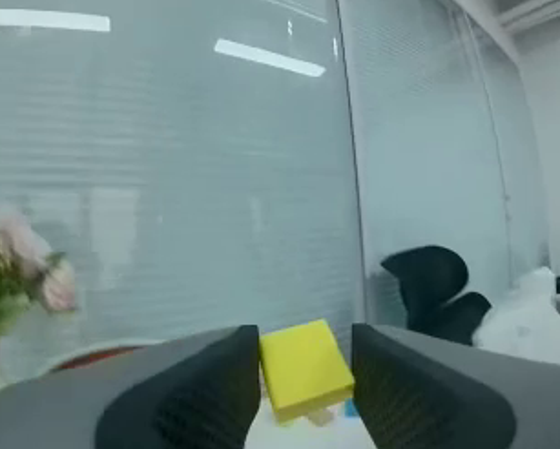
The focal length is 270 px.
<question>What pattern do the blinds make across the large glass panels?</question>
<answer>Stripes</answer>
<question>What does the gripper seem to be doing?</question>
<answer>It is holding a yellow block between its two fingers, as if picking it up or moving it.</answer>
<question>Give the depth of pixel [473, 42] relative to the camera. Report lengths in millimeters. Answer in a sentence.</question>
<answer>The depth is 1169 millimeters.</answer>
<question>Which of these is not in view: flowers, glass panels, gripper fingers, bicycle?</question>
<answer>Bicycle</answer>
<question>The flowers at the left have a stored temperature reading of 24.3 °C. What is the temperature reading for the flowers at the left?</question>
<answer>The flowers' temperature reading is 24.3 °C.</answer>
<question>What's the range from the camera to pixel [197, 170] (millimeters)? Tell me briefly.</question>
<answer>Depth: 509 millimeters.</answer>
